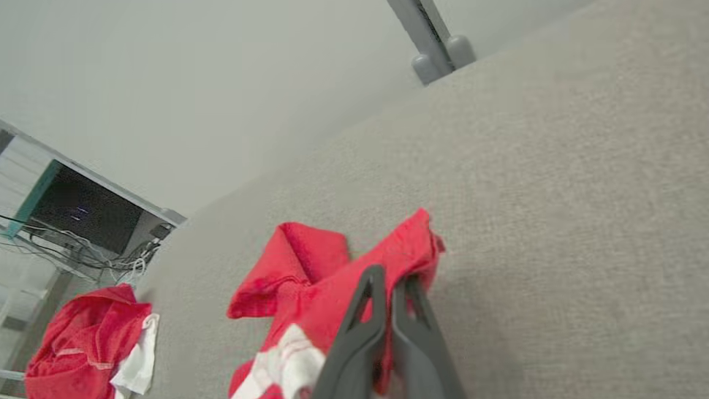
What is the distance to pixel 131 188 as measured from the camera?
117.0 cm

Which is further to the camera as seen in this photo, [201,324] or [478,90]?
[201,324]

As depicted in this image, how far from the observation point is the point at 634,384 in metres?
0.145

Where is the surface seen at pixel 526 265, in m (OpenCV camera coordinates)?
(0.103, 0.039, 0.207)

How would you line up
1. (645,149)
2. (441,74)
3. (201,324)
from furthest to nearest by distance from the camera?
(441,74) → (201,324) → (645,149)

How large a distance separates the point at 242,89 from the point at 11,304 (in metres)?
2.384

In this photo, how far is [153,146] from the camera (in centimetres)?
101.3

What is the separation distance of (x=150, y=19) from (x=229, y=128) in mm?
263

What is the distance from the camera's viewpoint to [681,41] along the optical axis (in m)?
0.233

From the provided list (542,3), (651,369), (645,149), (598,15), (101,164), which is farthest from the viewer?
(101,164)

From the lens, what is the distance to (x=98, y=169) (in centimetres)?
111.2

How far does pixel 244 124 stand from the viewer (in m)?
0.911

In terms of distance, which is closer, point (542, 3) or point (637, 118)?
point (637, 118)

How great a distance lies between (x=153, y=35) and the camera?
0.760 metres

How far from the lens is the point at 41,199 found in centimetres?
174.3

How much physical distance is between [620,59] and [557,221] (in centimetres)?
14.2

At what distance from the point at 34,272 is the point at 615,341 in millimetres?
3045

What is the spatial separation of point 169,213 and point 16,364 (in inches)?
71.31

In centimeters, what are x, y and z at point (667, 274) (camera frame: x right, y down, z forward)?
(15.4, 3.6, 16.1)

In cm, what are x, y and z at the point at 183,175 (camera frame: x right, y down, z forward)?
(-49.4, -6.5, 109.5)

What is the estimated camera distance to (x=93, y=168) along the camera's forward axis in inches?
43.62

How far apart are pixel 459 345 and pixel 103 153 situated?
115.5cm

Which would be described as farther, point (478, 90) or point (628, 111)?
point (478, 90)
